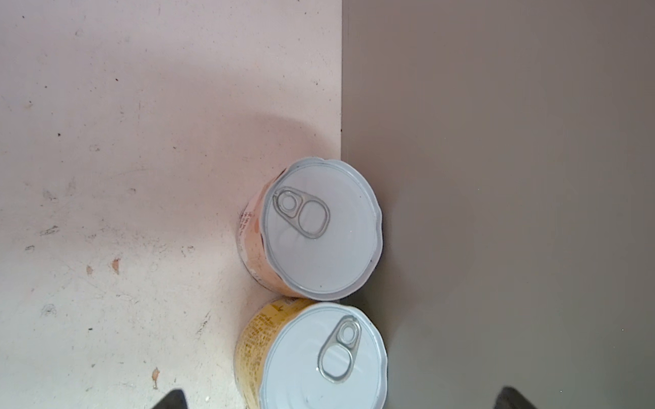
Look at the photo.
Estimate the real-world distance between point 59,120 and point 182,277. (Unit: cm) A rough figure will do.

11

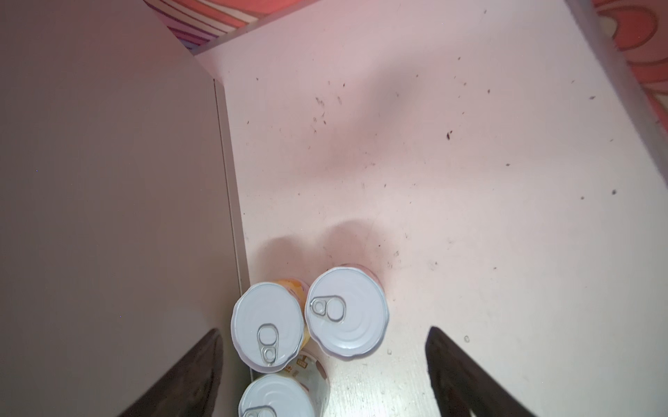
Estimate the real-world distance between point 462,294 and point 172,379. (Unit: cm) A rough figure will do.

26

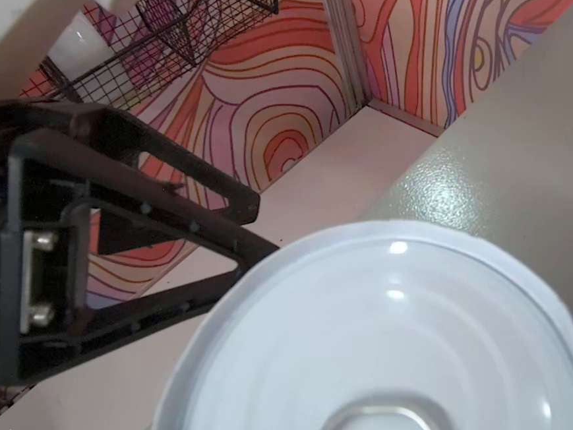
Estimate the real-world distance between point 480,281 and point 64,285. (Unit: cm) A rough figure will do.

12

